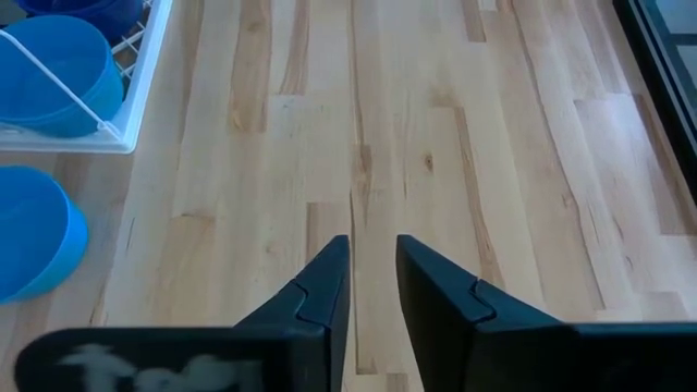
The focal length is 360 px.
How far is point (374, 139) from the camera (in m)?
0.378
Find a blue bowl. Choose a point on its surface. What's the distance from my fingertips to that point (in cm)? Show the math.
Where the fingertips would meet: pixel (381, 254), depth ≈ 10.9 cm
Blue bowl: pixel (41, 219), depth ≈ 32.4 cm
Ahead = object depth − fingertip depth = 32.4 − 10.9 = 21.5 cm
Right of the fingertips ≈ -29.2 cm
Down from the fingertips ≈ 0.5 cm
Distance = √(ahead² + right² + down²) = √(21.5² + (-29.2)² + 0.5²) = 36.3 cm
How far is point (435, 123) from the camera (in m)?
0.389
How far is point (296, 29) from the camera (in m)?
0.430
